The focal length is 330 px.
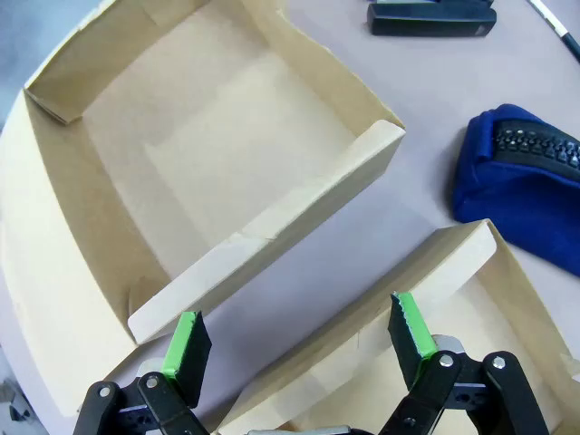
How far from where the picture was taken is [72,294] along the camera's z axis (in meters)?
0.171

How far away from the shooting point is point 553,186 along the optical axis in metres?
0.155

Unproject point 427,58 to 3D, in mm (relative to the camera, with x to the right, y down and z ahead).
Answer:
(117, -139, 238)

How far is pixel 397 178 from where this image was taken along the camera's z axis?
23.5cm

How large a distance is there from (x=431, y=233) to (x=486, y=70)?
15.7 cm

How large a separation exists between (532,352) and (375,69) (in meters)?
0.266

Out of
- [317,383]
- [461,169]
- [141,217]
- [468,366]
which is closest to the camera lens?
[468,366]

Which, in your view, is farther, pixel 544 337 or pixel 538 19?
pixel 538 19

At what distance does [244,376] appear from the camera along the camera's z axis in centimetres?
23.8

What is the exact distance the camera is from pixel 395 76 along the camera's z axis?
0.240 metres

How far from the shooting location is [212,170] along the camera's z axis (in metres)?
0.253

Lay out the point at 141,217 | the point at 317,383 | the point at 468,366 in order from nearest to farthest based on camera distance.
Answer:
the point at 468,366
the point at 317,383
the point at 141,217

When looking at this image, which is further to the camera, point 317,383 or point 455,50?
point 455,50

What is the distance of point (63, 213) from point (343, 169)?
172mm

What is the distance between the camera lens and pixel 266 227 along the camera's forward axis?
6.04 inches

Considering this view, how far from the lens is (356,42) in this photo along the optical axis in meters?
0.246

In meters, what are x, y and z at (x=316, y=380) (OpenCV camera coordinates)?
(0.013, 0.077, 0.147)

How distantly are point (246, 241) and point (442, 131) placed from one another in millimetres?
180

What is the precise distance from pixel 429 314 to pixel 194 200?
18.9 cm

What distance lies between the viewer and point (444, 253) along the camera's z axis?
6.38 inches

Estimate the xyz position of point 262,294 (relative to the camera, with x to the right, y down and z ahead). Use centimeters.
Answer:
(-2.1, 5.4, 24.2)
